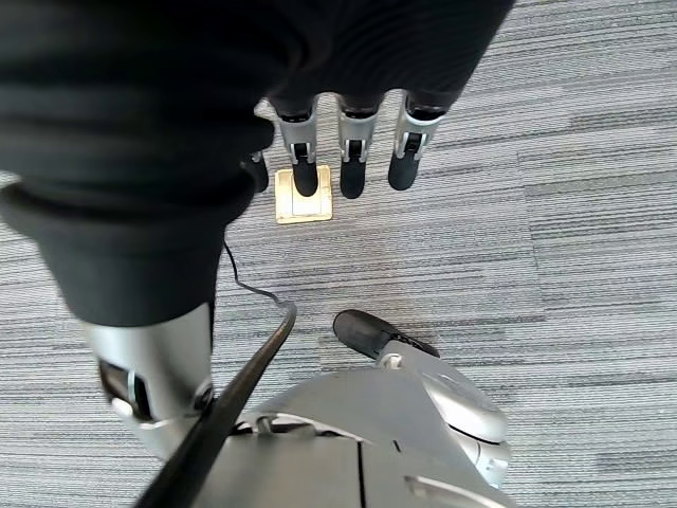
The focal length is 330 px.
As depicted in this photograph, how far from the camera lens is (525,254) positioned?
1.775 feet

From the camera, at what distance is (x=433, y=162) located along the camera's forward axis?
1.859 ft

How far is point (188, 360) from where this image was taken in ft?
0.238

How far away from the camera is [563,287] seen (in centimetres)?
53.3

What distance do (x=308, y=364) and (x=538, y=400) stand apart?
1.224 ft

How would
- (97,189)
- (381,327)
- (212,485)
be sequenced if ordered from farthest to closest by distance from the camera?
(381,327) > (212,485) > (97,189)

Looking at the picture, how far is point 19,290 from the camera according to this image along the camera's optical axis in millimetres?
673

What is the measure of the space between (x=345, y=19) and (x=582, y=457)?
698mm

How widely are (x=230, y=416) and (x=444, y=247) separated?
1.739 ft

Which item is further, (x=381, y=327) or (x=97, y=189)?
(x=381, y=327)

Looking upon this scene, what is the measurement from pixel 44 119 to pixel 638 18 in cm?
85.9

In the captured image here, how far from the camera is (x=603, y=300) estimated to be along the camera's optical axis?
0.525 meters

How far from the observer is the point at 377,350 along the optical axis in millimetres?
495

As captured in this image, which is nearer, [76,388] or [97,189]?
[97,189]

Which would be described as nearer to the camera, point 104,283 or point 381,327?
point 104,283

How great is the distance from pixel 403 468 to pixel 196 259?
9.0 centimetres

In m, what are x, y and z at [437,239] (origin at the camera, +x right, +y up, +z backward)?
(0.193, 0.052, -0.557)

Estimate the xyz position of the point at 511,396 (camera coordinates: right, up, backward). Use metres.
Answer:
(0.303, -0.202, -0.534)

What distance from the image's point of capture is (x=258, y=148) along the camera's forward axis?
0.230 ft

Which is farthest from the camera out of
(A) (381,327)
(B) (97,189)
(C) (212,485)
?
(A) (381,327)

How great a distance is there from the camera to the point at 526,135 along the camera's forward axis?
1.812ft

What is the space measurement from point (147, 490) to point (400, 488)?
0.067 metres

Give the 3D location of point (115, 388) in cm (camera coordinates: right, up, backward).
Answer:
(-4.4, -2.5, -7.0)
